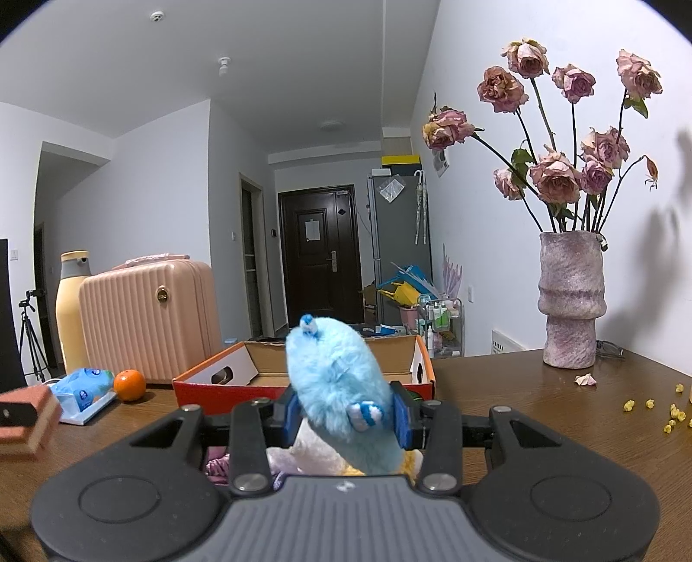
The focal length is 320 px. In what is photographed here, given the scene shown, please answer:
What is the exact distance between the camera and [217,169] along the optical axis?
272.2cm

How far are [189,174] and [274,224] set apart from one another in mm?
2151

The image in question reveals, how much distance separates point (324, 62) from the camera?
6.922 ft

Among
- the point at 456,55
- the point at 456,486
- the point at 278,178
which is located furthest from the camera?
the point at 278,178

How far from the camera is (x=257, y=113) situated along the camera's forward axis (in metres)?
2.924

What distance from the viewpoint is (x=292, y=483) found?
2.17 inches

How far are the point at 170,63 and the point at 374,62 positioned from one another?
171.0 centimetres

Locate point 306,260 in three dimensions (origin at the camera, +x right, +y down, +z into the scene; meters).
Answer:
(-0.615, -0.801, 4.865)

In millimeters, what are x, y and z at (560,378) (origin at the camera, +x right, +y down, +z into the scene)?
(350, 108, 437)

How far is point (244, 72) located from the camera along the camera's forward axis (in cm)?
209.3

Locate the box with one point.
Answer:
(264,380)

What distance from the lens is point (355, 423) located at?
10.9 centimetres

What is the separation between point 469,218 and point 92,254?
3671 millimetres

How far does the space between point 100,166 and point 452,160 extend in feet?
11.876

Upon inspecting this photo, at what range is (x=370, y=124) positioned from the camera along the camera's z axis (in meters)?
3.522

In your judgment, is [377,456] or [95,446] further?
[95,446]

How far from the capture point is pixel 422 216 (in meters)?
2.919

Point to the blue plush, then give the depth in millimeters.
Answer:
(337,389), 114 millimeters

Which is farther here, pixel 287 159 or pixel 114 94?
pixel 287 159
